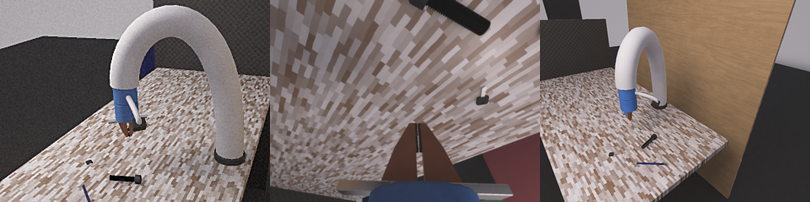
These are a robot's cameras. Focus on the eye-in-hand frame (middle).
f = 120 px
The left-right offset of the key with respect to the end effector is 5 in right.
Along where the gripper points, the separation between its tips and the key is 3 in.
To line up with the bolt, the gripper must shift right.
